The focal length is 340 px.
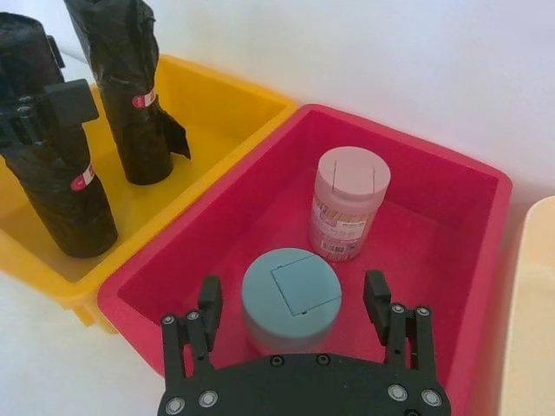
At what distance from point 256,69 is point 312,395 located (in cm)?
30.9

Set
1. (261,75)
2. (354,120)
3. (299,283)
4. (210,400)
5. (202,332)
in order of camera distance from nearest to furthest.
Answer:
1. (210,400)
2. (202,332)
3. (299,283)
4. (354,120)
5. (261,75)

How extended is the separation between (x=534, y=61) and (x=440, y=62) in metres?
0.056

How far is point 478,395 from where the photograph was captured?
15.7cm

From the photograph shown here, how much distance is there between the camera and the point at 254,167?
0.836 ft

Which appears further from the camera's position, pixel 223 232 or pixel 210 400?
pixel 223 232

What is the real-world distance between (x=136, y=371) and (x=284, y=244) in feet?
0.457

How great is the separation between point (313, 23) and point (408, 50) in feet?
0.265

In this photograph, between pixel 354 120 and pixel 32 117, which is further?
pixel 354 120

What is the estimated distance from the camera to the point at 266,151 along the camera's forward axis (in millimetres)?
262

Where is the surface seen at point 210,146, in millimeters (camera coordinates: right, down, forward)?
(-70, -67, 368)

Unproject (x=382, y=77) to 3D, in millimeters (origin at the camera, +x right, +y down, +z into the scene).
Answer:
(88, -107, 278)

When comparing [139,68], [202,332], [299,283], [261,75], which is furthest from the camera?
[261,75]

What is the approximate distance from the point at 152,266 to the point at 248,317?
0.070m

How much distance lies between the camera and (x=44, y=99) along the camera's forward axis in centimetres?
16.0

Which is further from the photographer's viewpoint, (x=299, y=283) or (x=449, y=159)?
(x=449, y=159)

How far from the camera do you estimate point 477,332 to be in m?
0.171

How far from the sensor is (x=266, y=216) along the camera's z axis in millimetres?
304

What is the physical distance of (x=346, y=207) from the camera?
0.227 metres

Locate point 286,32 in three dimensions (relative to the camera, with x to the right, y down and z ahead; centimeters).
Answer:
(1.0, -15.5, 29.9)

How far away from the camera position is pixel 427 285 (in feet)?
0.861

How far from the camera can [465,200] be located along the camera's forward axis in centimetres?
27.6

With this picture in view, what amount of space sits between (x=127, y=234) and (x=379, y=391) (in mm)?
246
